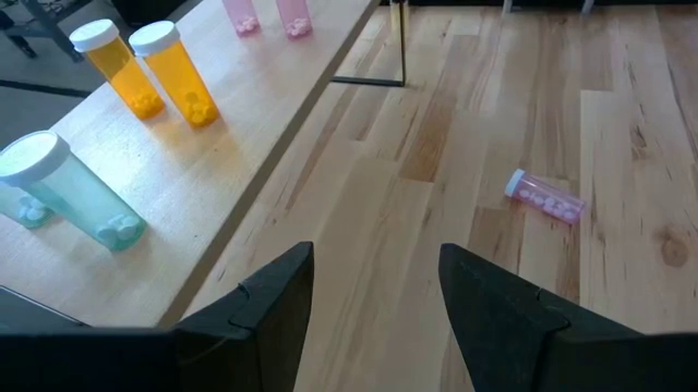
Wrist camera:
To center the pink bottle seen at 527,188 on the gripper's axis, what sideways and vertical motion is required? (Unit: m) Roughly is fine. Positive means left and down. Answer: -0.15, 0.05
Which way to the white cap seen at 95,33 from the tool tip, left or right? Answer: left
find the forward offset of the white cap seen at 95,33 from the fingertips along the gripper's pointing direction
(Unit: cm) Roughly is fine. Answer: 14
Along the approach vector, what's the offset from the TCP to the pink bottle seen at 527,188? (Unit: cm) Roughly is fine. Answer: 21
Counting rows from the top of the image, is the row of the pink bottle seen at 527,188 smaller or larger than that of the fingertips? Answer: smaller
